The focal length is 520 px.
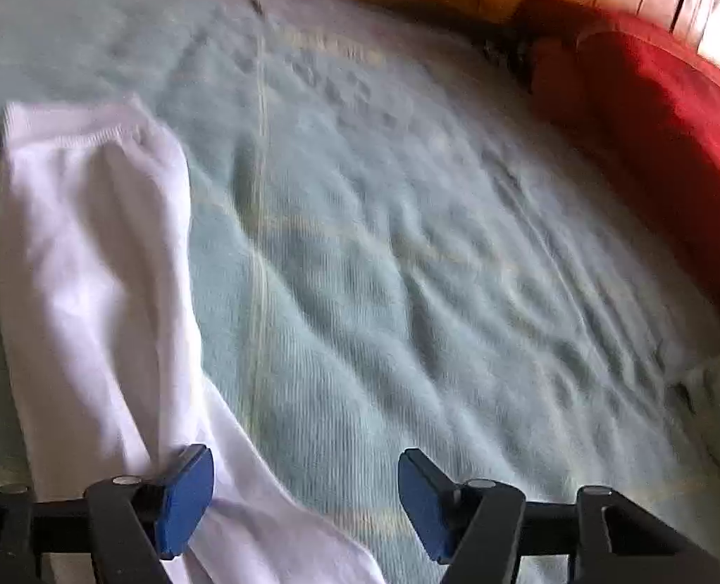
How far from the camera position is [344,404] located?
0.20 m

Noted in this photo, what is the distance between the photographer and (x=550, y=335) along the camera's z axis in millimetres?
294

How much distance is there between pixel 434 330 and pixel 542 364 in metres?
0.07

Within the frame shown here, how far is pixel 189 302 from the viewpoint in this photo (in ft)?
0.63

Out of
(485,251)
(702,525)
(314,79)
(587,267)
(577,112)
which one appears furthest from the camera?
(577,112)

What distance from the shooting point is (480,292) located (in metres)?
0.30

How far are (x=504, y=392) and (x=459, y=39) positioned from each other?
81.7 centimetres

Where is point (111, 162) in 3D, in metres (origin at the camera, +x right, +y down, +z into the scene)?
(-0.122, -0.067, 0.237)

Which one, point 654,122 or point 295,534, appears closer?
point 295,534

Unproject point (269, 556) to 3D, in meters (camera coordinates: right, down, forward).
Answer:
(-0.023, 0.071, 0.126)

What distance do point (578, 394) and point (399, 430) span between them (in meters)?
0.12

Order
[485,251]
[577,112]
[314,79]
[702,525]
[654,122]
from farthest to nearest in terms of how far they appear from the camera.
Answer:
1. [577,112]
2. [654,122]
3. [314,79]
4. [485,251]
5. [702,525]

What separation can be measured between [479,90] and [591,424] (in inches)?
20.13

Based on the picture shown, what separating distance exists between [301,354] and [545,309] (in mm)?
169

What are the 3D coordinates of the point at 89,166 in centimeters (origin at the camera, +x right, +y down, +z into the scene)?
(-13.2, -6.5, 23.1)

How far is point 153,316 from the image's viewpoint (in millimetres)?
176

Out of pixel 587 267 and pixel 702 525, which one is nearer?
pixel 702 525

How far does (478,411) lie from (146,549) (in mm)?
189

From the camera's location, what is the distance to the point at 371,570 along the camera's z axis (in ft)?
0.45

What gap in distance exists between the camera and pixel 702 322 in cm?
40.1

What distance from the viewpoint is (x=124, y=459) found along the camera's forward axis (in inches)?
5.02

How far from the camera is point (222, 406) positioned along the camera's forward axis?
169 mm

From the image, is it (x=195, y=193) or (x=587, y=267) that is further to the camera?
(x=587, y=267)
